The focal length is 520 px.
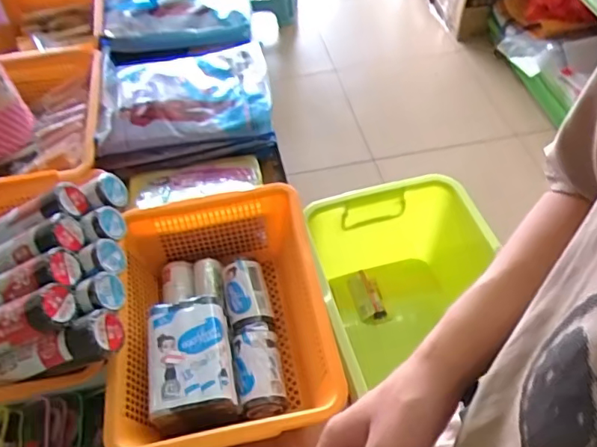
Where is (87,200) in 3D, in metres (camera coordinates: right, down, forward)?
(-0.298, -0.032, 0.729)

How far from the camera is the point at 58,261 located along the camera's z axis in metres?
0.64

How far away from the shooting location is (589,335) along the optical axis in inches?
9.88

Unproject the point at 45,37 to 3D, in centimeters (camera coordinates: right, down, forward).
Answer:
(-57.9, -42.7, 118.0)

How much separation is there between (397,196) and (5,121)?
0.78 meters

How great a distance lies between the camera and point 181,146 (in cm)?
93.2

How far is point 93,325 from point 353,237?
73.9 cm

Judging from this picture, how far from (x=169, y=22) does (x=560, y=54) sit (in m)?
1.73

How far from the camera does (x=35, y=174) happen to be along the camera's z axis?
0.83 metres

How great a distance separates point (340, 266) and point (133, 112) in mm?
628

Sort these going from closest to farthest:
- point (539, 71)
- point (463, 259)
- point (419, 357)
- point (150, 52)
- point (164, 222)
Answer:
point (419, 357) → point (164, 222) → point (150, 52) → point (463, 259) → point (539, 71)

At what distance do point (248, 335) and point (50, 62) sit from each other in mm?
719

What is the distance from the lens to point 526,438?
30.0 cm

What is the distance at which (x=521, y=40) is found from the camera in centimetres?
226.9

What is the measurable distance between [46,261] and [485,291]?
1.661ft

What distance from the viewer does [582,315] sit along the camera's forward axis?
0.26 m

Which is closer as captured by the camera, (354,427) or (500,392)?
(500,392)

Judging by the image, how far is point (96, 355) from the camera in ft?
2.00

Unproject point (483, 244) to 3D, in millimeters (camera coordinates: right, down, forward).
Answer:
(500, 56, 1394)

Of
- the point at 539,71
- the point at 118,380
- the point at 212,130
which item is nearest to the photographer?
the point at 118,380

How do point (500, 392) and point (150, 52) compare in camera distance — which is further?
point (150, 52)

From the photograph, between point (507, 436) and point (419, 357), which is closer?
point (507, 436)

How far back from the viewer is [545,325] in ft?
1.01
